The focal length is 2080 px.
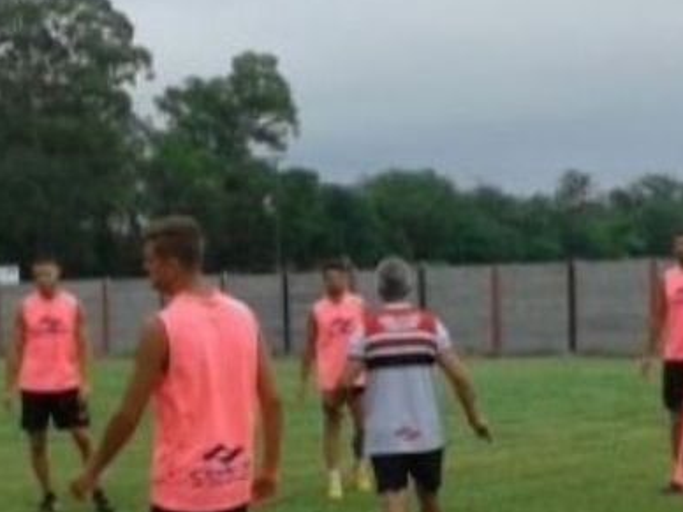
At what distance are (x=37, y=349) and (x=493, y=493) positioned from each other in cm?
400

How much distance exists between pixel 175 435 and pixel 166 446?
0.06 metres

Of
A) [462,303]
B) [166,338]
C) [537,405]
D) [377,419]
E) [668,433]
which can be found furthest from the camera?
[462,303]

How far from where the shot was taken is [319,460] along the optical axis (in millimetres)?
21177

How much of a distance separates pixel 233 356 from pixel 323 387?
10.8m

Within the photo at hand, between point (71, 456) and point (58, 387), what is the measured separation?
635 cm

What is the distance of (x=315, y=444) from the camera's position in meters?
23.3

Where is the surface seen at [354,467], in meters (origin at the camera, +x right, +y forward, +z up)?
(0.12, 18.79, -1.91)

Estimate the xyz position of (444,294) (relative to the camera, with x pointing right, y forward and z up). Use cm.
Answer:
(285, 5751, -107)

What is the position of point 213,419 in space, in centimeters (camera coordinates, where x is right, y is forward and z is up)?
(-50, 809, -64)

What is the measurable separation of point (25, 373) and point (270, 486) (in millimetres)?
8555

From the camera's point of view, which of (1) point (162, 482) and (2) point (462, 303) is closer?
(1) point (162, 482)

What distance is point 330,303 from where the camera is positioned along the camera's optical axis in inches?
735

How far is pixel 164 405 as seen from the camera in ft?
26.6

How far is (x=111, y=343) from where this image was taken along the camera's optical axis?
203ft

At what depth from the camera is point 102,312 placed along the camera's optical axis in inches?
2448

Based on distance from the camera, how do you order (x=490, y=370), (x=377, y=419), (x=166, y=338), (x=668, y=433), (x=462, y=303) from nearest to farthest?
(x=166, y=338), (x=377, y=419), (x=668, y=433), (x=490, y=370), (x=462, y=303)

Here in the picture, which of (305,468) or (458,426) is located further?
(458,426)

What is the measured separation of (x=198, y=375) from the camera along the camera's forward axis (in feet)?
26.5

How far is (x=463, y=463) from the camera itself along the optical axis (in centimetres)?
2046

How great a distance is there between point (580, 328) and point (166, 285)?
4775cm

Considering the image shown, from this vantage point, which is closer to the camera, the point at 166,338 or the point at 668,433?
the point at 166,338

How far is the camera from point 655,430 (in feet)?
78.8
